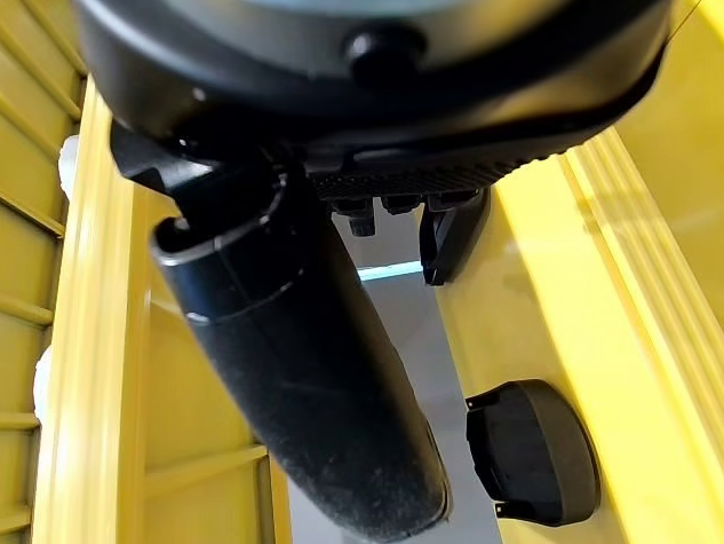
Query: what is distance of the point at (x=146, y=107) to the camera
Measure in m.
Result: 0.050 metres.
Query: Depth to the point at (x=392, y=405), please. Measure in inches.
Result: 3.0 inches.
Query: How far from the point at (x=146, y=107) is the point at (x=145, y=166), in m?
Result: 0.010 metres.
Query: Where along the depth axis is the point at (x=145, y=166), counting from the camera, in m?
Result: 0.056 metres.
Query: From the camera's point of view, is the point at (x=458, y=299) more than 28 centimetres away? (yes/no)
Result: Yes.
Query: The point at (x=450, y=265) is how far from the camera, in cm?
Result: 57.0 centimetres.
